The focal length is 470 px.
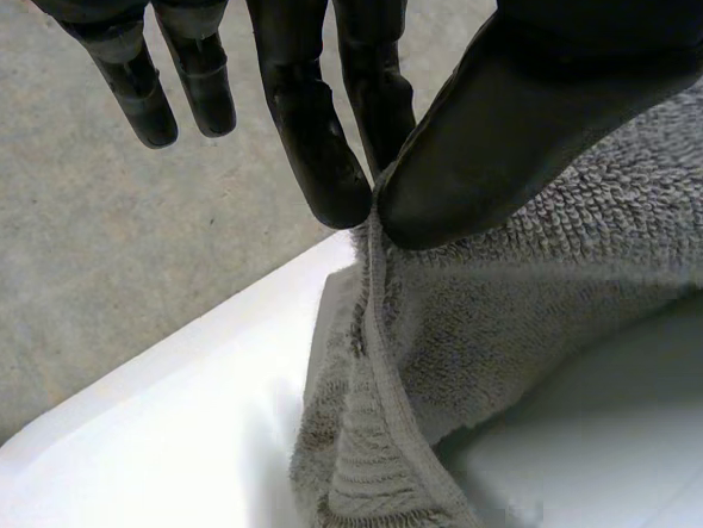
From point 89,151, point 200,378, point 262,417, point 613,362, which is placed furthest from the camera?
point 89,151

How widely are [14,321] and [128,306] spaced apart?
122 mm

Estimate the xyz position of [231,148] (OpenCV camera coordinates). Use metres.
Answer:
(-0.155, -0.149, 0.604)

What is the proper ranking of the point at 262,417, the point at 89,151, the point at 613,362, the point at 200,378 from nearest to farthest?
the point at 613,362 → the point at 262,417 → the point at 200,378 → the point at 89,151

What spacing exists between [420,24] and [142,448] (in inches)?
25.08

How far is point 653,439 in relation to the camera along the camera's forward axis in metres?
0.17

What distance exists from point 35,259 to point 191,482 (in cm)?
39.4

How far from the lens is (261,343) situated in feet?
1.43

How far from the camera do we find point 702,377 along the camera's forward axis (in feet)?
0.62

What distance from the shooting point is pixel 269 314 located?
0.50 meters

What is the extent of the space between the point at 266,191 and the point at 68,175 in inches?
9.14

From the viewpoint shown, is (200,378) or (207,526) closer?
(207,526)

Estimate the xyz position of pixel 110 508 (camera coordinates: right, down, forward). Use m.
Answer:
(-0.161, 0.163, 0.310)

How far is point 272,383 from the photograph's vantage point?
0.36 metres

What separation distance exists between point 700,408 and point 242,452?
243 mm

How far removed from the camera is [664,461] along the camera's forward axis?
166 millimetres

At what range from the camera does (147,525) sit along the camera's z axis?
10.85 inches

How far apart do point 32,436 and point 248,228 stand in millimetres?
341

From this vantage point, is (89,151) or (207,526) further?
(89,151)

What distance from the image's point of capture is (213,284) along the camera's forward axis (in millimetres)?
623

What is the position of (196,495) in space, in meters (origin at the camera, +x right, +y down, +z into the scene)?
(-0.093, 0.139, 0.278)

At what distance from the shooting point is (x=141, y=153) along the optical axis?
0.57 meters

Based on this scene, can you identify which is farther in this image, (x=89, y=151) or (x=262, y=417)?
(x=89, y=151)
